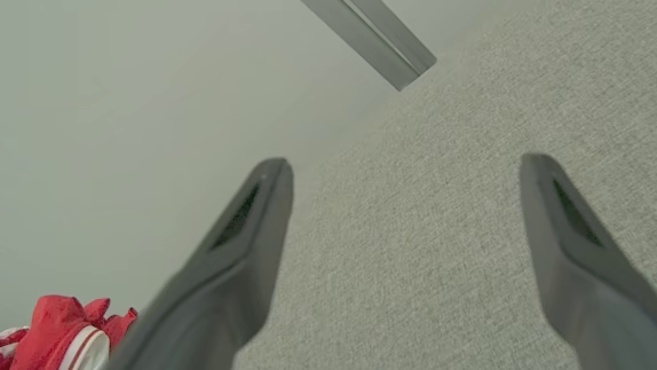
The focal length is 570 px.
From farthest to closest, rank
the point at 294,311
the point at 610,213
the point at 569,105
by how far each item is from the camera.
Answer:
the point at 294,311 > the point at 569,105 > the point at 610,213

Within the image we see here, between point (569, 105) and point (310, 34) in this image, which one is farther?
point (310, 34)

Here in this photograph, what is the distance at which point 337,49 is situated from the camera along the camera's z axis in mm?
770

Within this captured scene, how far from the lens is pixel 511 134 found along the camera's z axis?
1.004ft

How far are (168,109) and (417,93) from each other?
503 mm

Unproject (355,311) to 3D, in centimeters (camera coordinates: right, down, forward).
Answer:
(1.6, 6.9, 32.0)

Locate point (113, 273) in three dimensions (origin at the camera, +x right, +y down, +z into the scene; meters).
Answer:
(-0.381, 0.156, 1.075)

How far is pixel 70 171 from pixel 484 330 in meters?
0.84

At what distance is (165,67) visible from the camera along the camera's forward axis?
0.81 m

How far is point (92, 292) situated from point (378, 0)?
2.511 feet

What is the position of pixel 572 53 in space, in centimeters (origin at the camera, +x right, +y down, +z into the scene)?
(14.0, -7.5, 30.7)

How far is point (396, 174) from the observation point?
0.38 metres

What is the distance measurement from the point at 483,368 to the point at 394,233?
0.372ft

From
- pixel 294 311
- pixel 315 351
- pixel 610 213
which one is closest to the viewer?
pixel 610 213

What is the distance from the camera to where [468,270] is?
27.1 centimetres

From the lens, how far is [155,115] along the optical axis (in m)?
0.86

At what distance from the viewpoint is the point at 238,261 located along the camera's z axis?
8.6 cm

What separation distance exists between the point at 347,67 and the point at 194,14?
0.710 feet

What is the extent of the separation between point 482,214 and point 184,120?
65.3 centimetres

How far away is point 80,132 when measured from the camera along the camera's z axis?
88.7cm

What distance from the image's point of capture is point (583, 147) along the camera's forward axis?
0.848 ft

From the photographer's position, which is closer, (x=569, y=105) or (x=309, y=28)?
(x=569, y=105)
